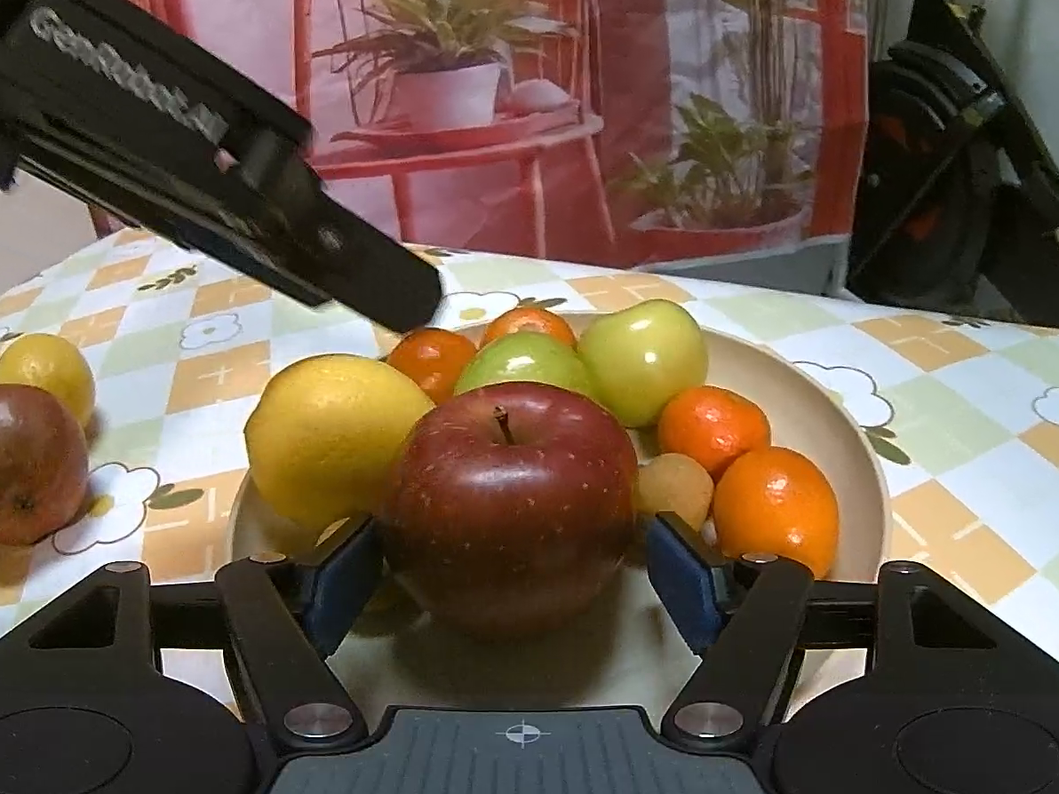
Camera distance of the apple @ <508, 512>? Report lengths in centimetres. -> 11.8cm
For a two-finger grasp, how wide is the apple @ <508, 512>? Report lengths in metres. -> 0.049m
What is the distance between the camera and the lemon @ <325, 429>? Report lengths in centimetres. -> 18.2cm
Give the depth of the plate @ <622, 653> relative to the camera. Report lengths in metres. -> 0.162m
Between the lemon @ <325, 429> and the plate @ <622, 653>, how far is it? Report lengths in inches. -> 4.0in
